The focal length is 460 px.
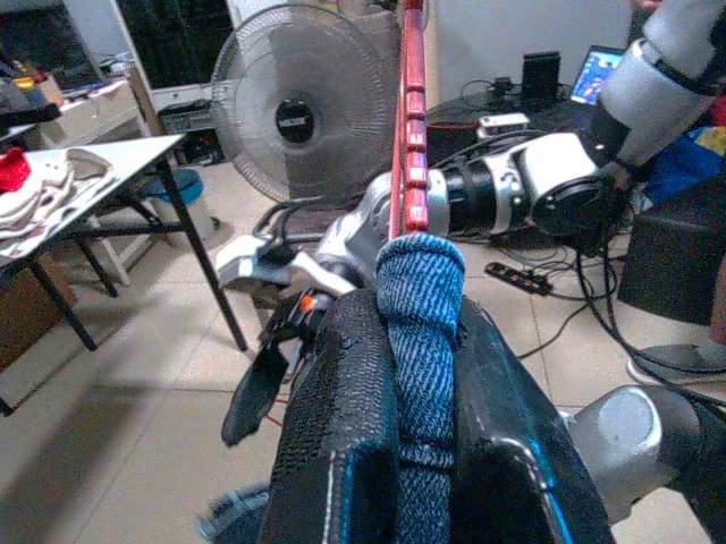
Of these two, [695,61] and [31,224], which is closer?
[695,61]

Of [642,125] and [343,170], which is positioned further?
[343,170]

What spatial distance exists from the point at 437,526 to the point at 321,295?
263mm

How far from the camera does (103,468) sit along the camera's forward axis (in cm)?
111.7

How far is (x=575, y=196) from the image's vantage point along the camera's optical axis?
331mm

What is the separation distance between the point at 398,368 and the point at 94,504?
126.3 cm

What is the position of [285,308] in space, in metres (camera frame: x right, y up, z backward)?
(-0.056, -0.025, -0.321)

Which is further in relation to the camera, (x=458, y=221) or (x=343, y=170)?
(x=343, y=170)

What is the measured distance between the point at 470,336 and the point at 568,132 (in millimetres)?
327

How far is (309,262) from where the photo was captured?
32.8 cm

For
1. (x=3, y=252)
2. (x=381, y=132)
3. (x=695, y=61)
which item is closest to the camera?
(x=695, y=61)

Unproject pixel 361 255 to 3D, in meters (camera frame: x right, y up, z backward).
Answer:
(-0.004, 0.014, -0.368)

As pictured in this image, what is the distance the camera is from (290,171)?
42.83 inches

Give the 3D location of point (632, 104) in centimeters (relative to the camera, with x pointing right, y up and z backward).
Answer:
(16.9, 10.7, -29.1)

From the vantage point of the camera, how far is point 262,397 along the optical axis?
12.40 inches

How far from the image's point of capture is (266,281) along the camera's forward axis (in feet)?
1.059

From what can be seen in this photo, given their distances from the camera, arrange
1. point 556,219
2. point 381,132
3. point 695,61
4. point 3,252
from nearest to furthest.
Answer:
point 695,61
point 556,219
point 3,252
point 381,132

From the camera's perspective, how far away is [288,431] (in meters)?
0.064

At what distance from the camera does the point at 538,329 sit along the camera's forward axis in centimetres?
130.7

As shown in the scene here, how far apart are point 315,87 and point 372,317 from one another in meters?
0.981

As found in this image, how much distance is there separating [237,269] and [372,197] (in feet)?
0.396

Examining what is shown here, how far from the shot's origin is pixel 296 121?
993 mm

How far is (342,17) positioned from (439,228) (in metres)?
0.716
